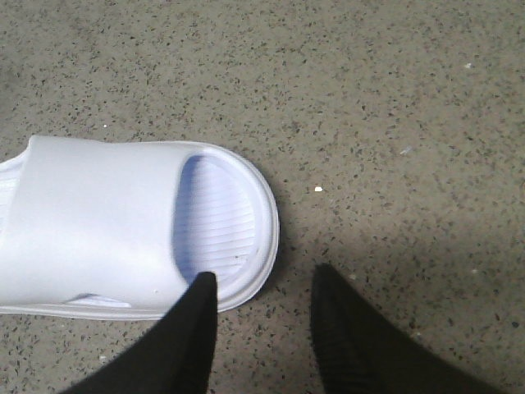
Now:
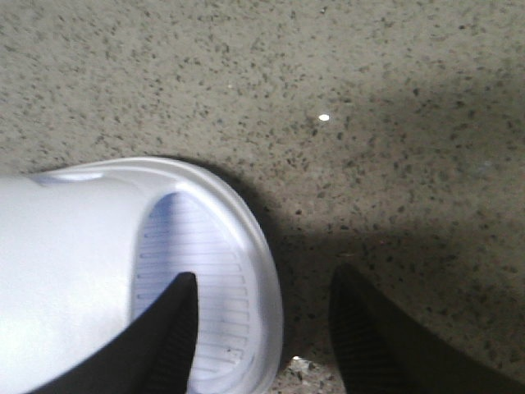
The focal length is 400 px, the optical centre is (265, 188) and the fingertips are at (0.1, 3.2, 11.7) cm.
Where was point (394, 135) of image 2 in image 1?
[350, 132]
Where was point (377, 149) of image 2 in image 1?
[339, 140]
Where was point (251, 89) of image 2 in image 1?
[254, 104]
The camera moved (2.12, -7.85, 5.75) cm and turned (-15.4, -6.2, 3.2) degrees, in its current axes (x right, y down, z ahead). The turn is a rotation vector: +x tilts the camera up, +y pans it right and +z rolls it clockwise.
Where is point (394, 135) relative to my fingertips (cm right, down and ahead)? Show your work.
Match in image 1: (350, 132)
Lens distortion: small
Without the rotation = (350, 132) rotated by (15.4, 6.2, -3.2) degrees = (399, 5)
Shift in y = 5 - 135 = -130 px
Pixels from centre = 5 - 188 = -183 px
Depth = (focal length * move down - pixels from centre * move ahead) / shift = (400 * (-7.85) - (-183) * 5.75) / (-130) = (-3140 - (-1052.25)) / (-130) = -2087.75 / (-130) = 16.1 cm
Right of the camera = (x - centre x) * depth / focal length = (394 - 265) * 16.1 / 400 = 5.2 cm
Down from the camera = (y - centre y) * depth / focal length = (135 - 188) * 16.1 / 400 = -2.1 cm
From the fingertips = (right, down, depth) - fingertips = (5.2, -2.1, 16.1) - (0.1, 3.2, 11.7) = (5.1, -5.3, 4.4) cm
Between the fingers? no
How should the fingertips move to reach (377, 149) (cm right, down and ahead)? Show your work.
Match in image 1: (339, 140)
Lens distortion: small
Without the rotation = (339, 140) rotated by (15.4, 6.2, -3.2) degrees = (386, 15)
Shift in y = 15 - 149 = -134 px
Pixels from centre = 15 - 188 = -173 px
Depth = (focal length * move down - pixels from centre * move ahead) / shift = (400 * (-7.85) - (-173) * 5.75) / (-134) = (-3140 - (-994.75)) / (-134) = -2145.25 / (-134) = 16.0 cm
Right of the camera = (x - centre x) * depth / focal length = (377 - 265) * 16.0 / 400 = 4.5 cm
Down from the camera = (y - centre y) * depth / focal length = (149 - 188) * 16.0 / 400 = -1.6 cm
From the fingertips = (right, down, depth) - fingertips = (4.5, -1.6, 16.0) - (0.1, 3.2, 11.7) = (4.4, -4.8, 4.3) cm
Between the fingers? no
